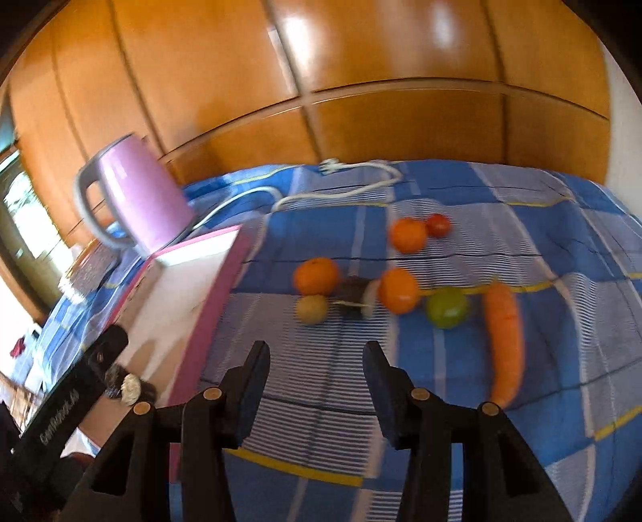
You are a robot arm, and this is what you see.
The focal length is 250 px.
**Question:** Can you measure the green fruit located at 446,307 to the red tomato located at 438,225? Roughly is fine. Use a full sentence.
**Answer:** The distance of the green fruit located at 446,307 from the red tomato located at 438,225 is about 12 cm.

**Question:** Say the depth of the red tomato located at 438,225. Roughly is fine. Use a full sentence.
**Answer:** Measured from the camera, the red tomato located at 438,225 is 24 cm away.

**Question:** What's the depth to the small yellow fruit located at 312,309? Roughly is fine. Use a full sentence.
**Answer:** The small yellow fruit located at 312,309 lies at roughly 20 cm from the camera.

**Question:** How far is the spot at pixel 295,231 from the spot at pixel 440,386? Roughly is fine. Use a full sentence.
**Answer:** The actual distance between the spot at pixel 295,231 and the spot at pixel 440,386 is close to 25 cm.

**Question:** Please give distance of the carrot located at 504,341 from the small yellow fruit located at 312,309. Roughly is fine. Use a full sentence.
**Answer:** The distance from the carrot located at 504,341 to the small yellow fruit located at 312,309 is 15 cm.

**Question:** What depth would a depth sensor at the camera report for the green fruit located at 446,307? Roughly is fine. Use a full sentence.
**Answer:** Along the camera's viewing axis, the green fruit located at 446,307 is 16 cm out.

